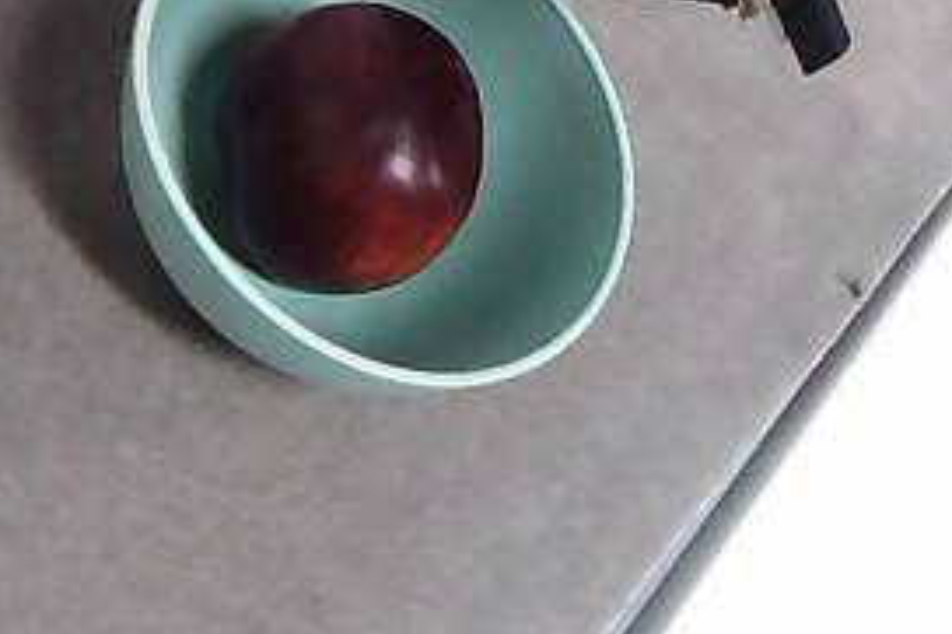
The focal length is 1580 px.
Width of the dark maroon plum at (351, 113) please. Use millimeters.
About 57 mm across.
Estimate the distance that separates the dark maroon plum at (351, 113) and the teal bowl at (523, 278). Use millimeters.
Just about 63 mm.
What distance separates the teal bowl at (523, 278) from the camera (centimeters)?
Looks like 37.7 cm.
